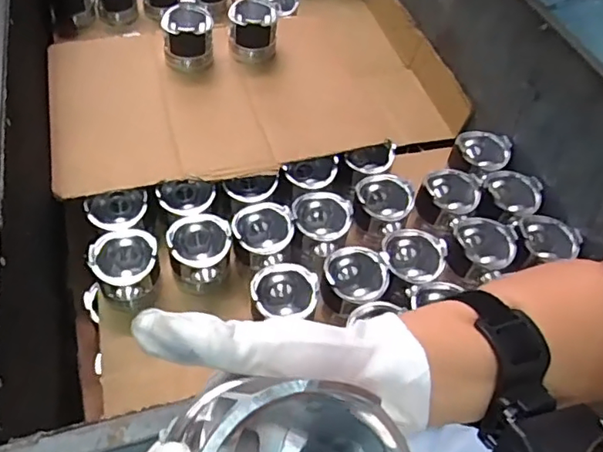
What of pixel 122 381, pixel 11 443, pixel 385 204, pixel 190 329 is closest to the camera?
pixel 190 329

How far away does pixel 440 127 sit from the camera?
105.8cm

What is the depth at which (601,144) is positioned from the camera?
2.418 ft

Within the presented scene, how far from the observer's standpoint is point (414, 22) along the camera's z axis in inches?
43.41

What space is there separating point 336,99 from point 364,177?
251 mm

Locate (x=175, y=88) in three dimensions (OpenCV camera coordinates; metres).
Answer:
(-0.207, -0.226, 0.875)

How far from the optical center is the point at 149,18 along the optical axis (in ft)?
3.72

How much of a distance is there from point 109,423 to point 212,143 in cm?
48.9

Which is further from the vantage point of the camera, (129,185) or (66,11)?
(66,11)

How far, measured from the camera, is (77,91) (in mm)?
824

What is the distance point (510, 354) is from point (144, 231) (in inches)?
21.32

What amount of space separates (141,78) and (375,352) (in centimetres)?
74.0

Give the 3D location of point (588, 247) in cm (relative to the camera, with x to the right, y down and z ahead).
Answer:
(39.2, 2.6, 80.1)

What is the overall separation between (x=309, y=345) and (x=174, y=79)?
2.370 ft

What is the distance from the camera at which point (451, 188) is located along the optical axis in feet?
2.84

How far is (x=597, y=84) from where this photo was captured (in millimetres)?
712

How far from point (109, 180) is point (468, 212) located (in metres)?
0.51

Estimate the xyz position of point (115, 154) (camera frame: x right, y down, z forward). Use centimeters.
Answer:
(-26.9, -10.4, 77.6)

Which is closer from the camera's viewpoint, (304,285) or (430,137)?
(304,285)

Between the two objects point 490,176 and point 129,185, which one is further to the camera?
point 490,176

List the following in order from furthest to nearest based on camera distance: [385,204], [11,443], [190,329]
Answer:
[385,204]
[11,443]
[190,329]

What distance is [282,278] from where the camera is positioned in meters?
0.73

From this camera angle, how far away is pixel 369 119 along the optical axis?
1048mm
